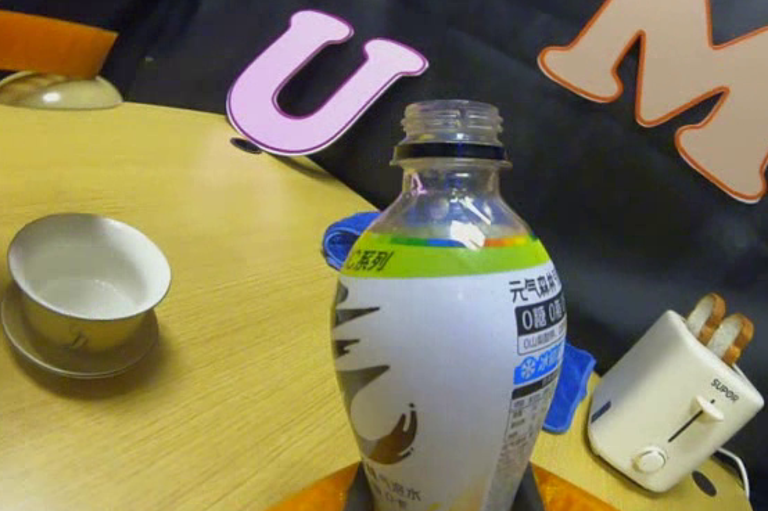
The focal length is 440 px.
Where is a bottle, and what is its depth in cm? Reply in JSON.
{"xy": [449, 326], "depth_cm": 9.1}
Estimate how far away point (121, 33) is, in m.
0.55
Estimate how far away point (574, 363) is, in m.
0.60
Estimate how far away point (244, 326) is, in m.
0.31
